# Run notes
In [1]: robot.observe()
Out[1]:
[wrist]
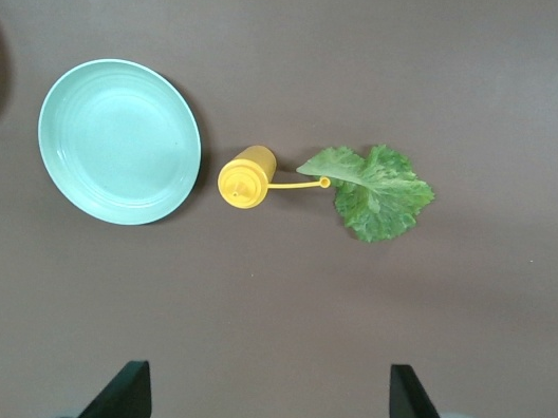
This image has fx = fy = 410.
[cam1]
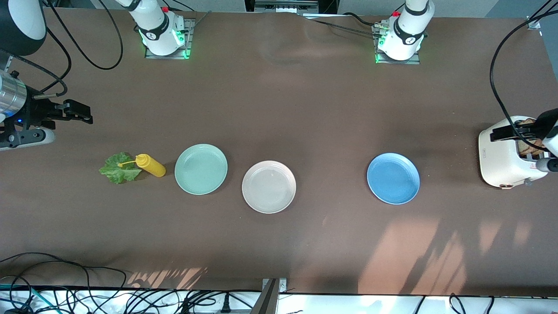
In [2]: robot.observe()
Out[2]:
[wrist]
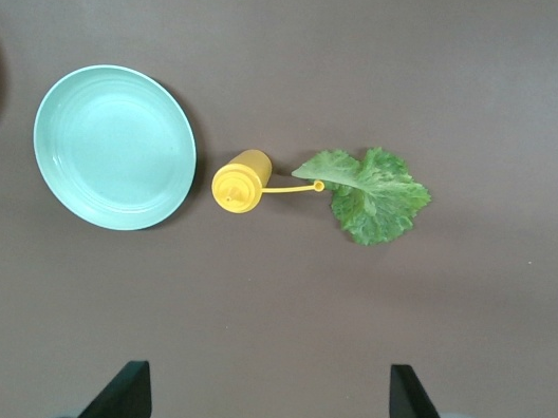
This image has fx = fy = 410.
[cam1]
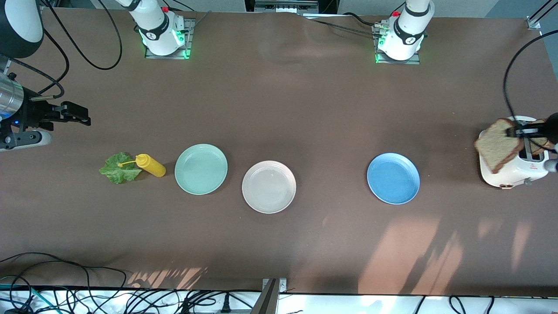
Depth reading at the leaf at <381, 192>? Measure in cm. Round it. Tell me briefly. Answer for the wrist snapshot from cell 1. That's 50cm.
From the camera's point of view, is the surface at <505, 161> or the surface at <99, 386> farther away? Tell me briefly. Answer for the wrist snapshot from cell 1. The surface at <99, 386> sits farther back.
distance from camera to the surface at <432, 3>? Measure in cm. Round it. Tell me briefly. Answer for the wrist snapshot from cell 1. Estimated at 46cm.
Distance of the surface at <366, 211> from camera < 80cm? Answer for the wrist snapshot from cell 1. yes
